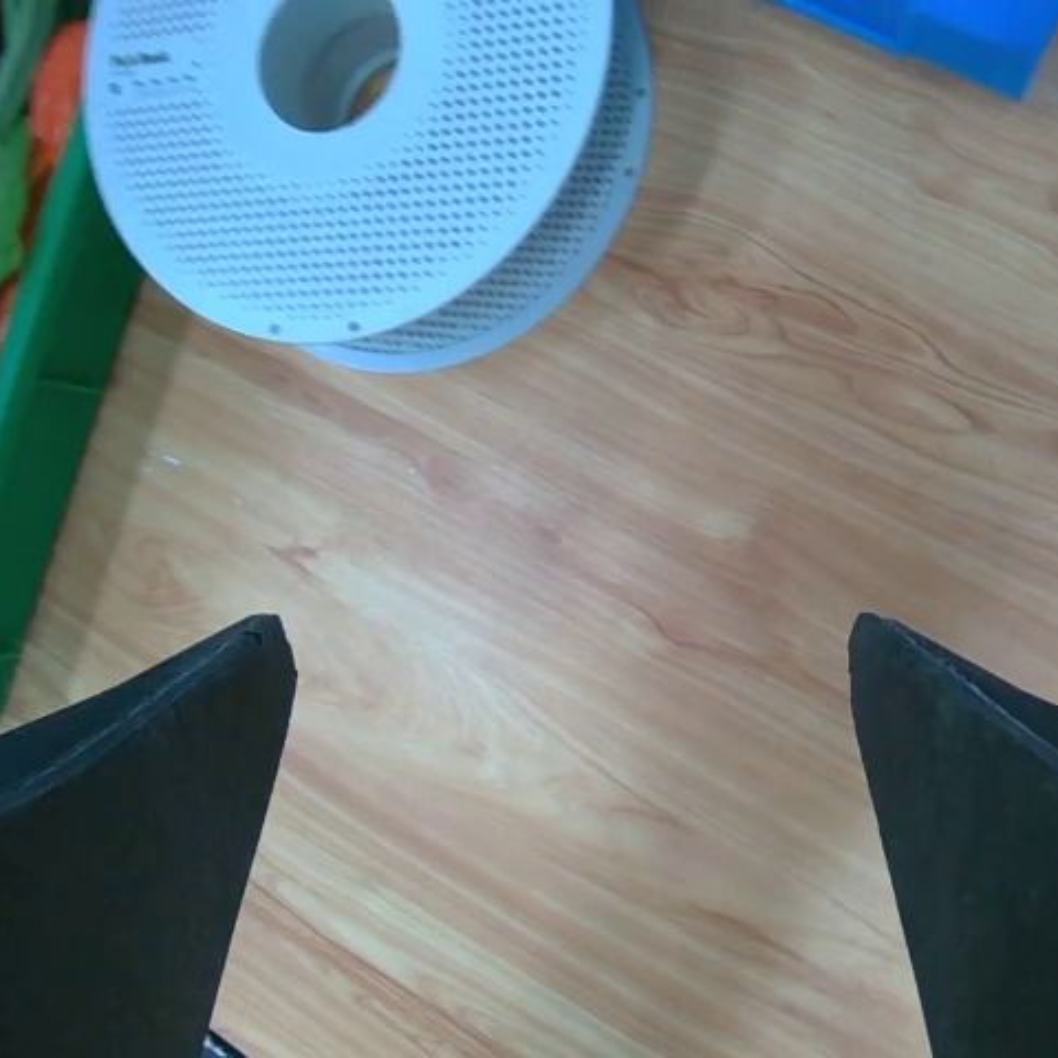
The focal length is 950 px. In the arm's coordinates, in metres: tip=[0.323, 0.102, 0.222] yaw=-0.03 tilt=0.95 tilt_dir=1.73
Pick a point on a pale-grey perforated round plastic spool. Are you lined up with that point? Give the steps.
Pale-grey perforated round plastic spool: at (389, 236)
Spot straight below the gripper: (706, 598)
Offset right in the image ≈ -0.093 m
Offset up in the image ≈ 0.120 m
Image right, in the arm's axes = (cos(yaw), sin(yaw)) = (cos(-0.03), sin(-0.03)) = (1.000, -0.030)
Image up, in the arm's axes = (-sin(yaw), cos(yaw)) = (0.030, 1.000)
Move = offset right × image right + offset up × image up = -0.093 × (1.000, -0.030) + 0.120 × (0.030, 1.000) = (-0.089, 0.123) m
Goal = tip + move = (0.323, 0.102) + (-0.089, 0.123) = (0.234, 0.225) m
Distance to move = √((-0.089)² + 0.123²) = 0.152 m
Lined up (within 0.02 m)? 0.152 ≥ 0.02, so no
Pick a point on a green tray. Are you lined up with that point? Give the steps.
Green tray: at (82, 274)
Spot straight below the gripper: (706, 598)
Offset right in the image ≈ -0.244 m
Offset up in the image ≈ 0.132 m
Image right, in the arm's axes = (cos(yaw), sin(yaw)) = (cos(-0.03), sin(-0.03)) = (1.000, -0.030)
Image up, in the arm's axes = (-sin(yaw), cos(yaw)) = (0.030, 1.000)
Move = offset right × image right + offset up × image up = -0.244 × (1.000, -0.030) + 0.132 × (0.030, 1.000) = (-0.240, 0.139) m
Goal = tip + move = (0.323, 0.102) + (-0.240, 0.139) = (0.083, 0.241) m
Distance to move = √((-0.240)² + 0.139²) = 0.277 m
Lined up (within 0.02 m)? 0.277 ≥ 0.02, so no
